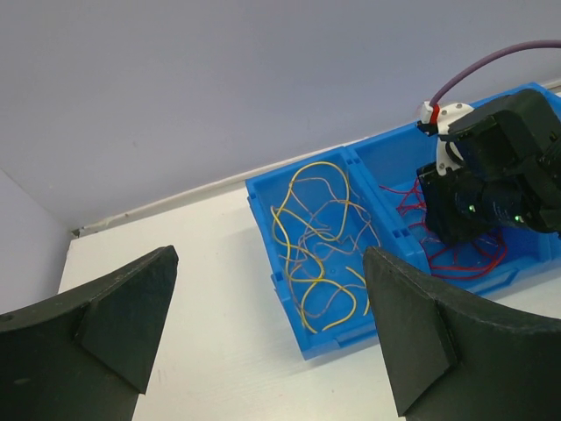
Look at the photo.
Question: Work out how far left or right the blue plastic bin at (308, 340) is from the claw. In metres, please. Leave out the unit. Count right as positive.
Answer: 0.035

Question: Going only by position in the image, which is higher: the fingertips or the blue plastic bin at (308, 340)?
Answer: the fingertips

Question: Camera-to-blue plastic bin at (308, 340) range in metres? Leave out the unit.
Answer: 0.378

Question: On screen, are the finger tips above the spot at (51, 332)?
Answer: yes

